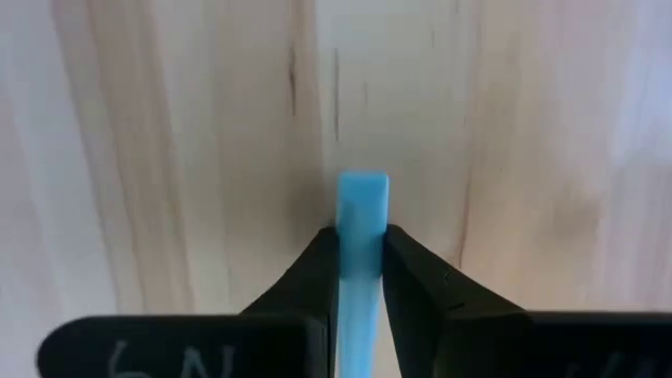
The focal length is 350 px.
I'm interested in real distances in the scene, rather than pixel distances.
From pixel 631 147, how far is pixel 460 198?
48 millimetres

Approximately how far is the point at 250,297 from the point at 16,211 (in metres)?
0.06

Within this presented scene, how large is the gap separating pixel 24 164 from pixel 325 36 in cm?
8.1

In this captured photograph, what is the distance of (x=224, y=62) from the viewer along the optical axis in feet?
0.26

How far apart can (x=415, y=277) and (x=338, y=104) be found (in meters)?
0.04

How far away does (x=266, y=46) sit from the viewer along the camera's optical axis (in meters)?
0.08

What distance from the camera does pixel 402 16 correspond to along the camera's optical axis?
0.264ft

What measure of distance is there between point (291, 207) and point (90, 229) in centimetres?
5.3

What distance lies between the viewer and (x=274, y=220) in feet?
0.30

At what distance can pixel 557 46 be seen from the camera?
8.4 centimetres

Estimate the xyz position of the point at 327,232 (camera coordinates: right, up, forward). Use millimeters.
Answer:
(-2, -12, 95)

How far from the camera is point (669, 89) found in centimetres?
8.9

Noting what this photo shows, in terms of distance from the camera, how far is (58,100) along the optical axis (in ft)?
0.26

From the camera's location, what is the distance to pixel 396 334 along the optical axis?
0.290ft

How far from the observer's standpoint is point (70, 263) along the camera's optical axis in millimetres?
92

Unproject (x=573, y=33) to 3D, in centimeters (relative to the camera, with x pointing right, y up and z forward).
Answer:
(5.9, 3.8, 8.4)

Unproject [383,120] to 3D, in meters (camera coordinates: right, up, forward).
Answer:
(0.012, 0.017, 0.087)
